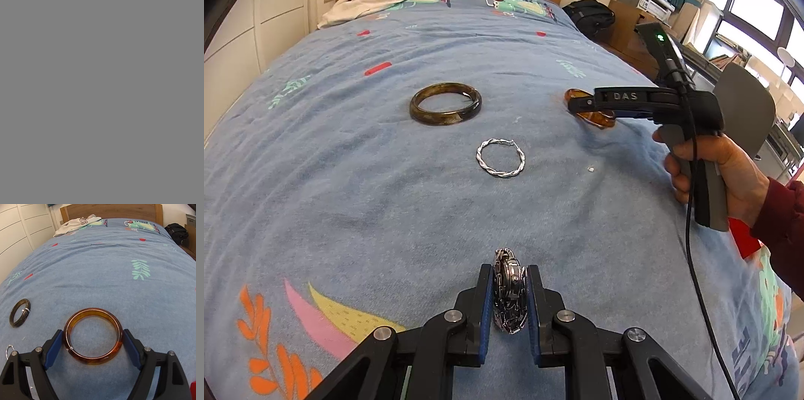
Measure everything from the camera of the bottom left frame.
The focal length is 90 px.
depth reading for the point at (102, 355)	9.3 cm
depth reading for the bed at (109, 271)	19.5 cm
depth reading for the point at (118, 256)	24.1 cm
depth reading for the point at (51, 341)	8.1 cm
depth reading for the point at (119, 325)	11.1 cm
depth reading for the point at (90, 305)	14.4 cm
